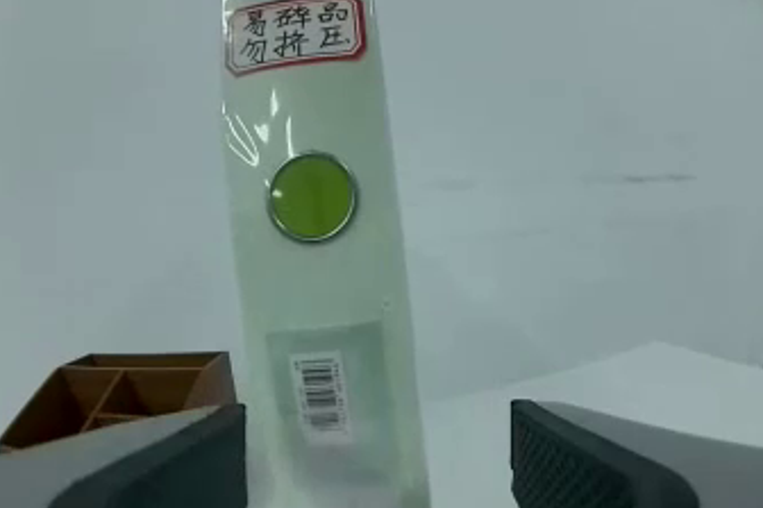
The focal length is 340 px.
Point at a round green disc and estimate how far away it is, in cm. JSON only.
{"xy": [309, 191], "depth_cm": 10.1}
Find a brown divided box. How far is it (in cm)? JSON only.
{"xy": [89, 393], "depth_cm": 27.3}
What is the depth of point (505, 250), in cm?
64.4
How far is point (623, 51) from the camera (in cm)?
70.5
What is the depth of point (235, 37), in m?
0.100
